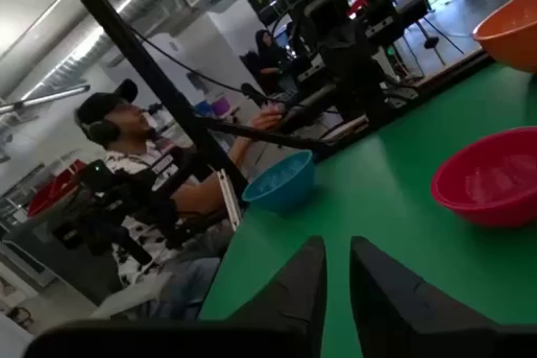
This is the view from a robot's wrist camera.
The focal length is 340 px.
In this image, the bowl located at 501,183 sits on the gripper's right.
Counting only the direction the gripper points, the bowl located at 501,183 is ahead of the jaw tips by 214 millimetres.
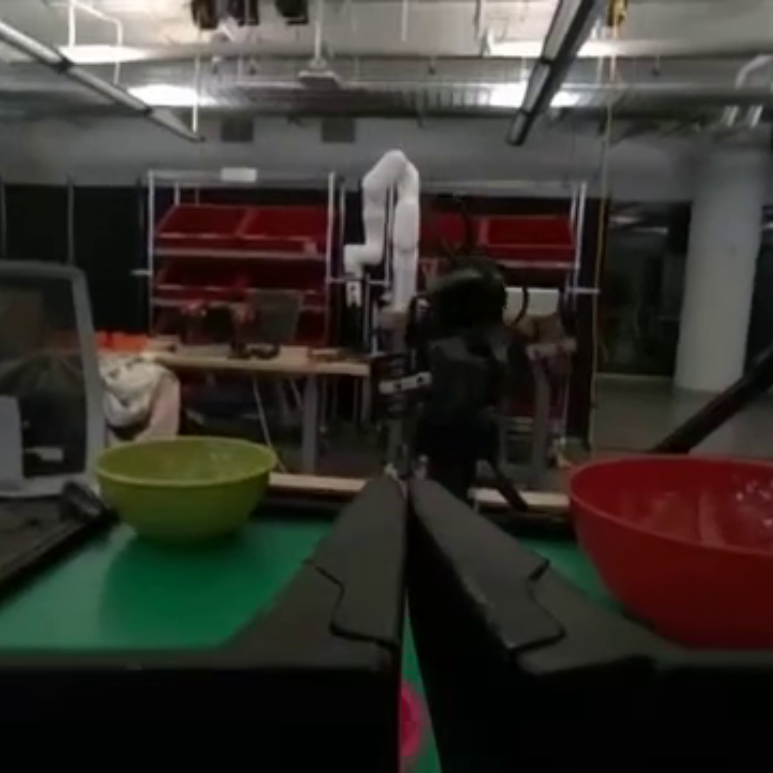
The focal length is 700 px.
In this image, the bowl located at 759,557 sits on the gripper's right.
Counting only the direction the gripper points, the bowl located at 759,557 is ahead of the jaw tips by 290 millimetres.
